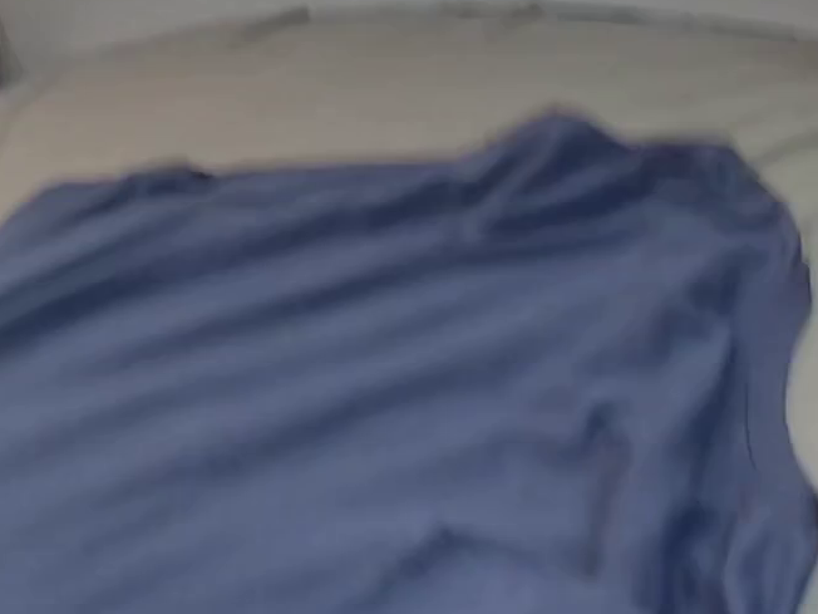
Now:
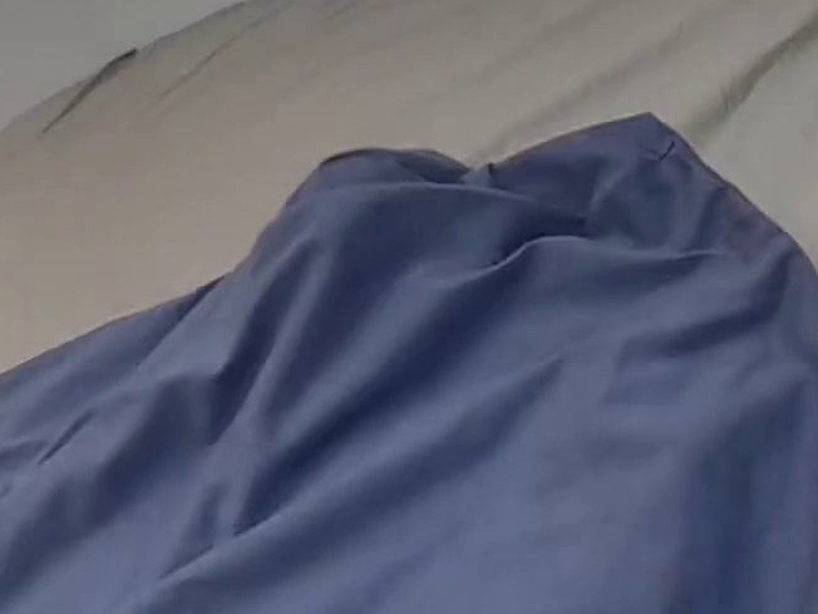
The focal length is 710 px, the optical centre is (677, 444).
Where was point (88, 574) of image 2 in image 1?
[352, 254]
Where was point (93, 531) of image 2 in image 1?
[358, 238]
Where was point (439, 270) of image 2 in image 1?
[604, 175]
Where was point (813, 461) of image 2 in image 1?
[772, 278]
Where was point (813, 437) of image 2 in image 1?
[774, 271]
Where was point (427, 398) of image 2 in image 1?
[589, 222]
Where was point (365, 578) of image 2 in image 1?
[549, 271]
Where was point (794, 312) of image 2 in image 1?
[778, 233]
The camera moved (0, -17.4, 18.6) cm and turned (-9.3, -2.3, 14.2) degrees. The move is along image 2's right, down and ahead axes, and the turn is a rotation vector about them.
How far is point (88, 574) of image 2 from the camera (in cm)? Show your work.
In image 1: (352, 254)
Lens distortion: too large to triangulate
Depth ≈ 19.6 cm
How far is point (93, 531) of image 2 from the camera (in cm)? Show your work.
In image 1: (358, 238)
Lens distortion: too large to triangulate
Depth ≈ 20.6 cm
